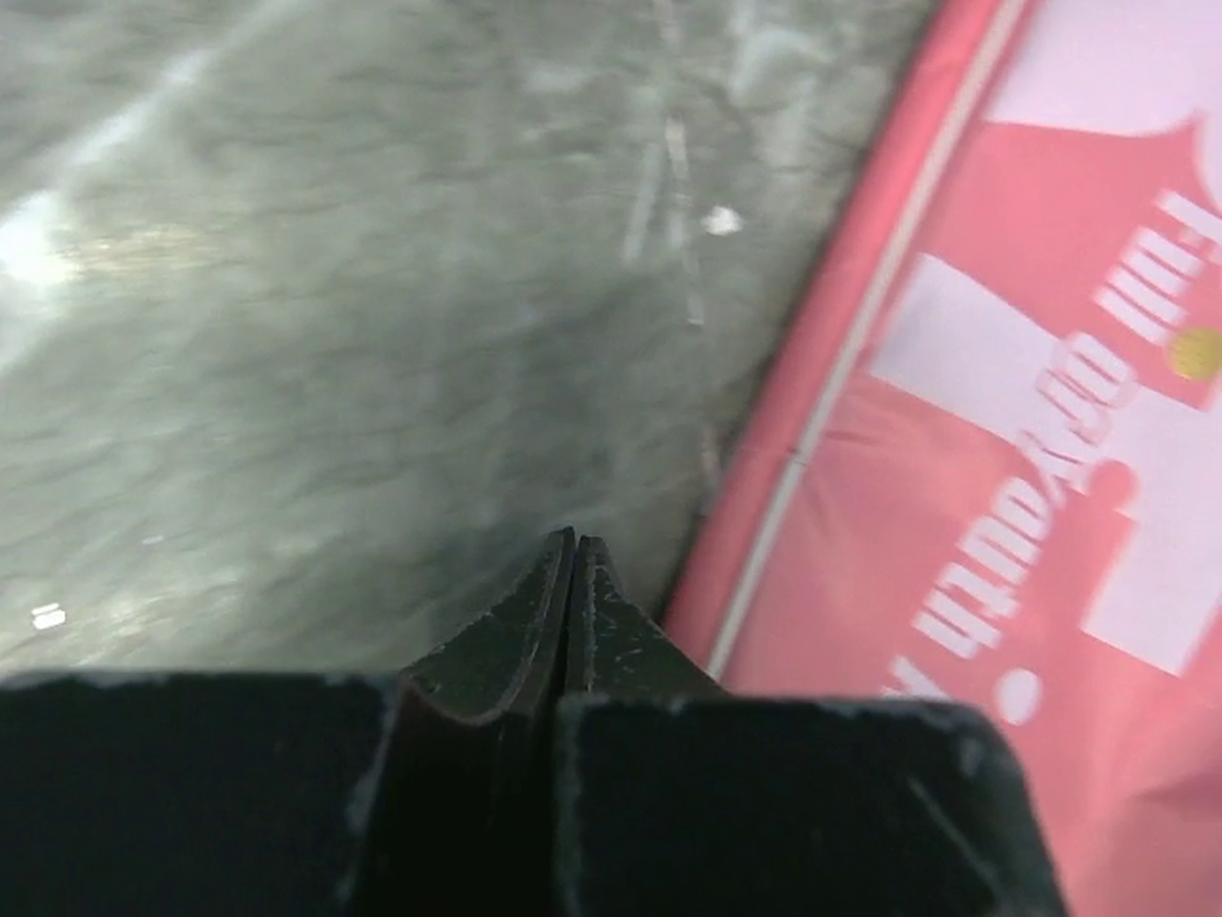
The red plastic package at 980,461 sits 15.9 cm from the camera.
